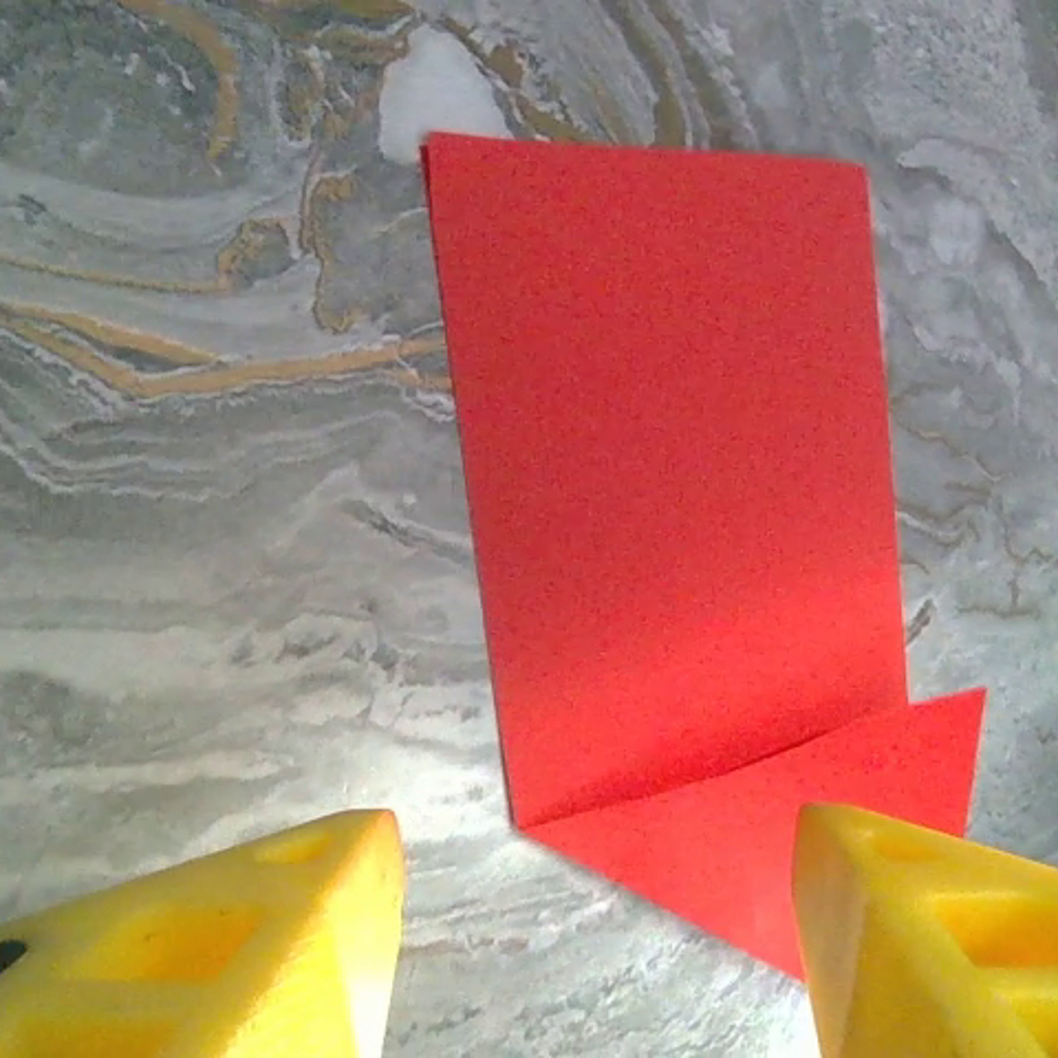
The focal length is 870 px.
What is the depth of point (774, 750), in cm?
16.2
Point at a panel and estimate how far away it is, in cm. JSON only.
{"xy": [671, 508], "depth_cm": 14.4}
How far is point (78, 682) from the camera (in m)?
0.092
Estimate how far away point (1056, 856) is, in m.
0.267
